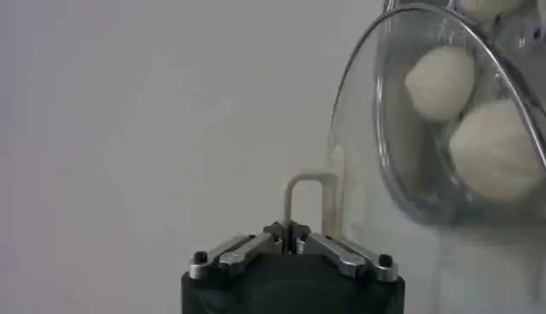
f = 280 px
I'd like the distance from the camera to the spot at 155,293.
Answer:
60.9 cm from the camera.
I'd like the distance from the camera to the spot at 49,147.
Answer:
56.9 cm from the camera.
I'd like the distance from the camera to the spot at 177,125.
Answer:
56.0 cm from the camera.
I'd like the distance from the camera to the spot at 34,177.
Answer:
58.0 cm from the camera.
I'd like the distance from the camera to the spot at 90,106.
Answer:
55.7 cm from the camera.
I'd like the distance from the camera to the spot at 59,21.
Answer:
53.6 cm from the camera.
